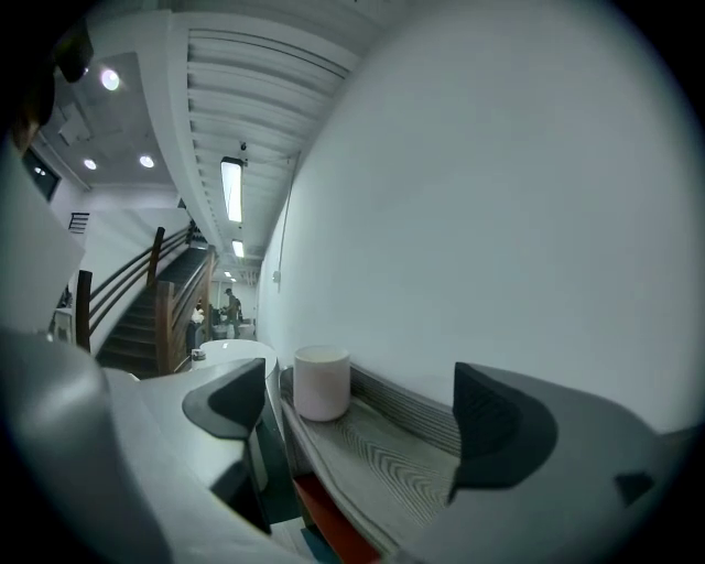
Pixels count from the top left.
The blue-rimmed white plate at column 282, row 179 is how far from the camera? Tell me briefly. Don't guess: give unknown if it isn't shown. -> unknown
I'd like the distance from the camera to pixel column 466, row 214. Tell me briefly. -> Around 6.7 in.
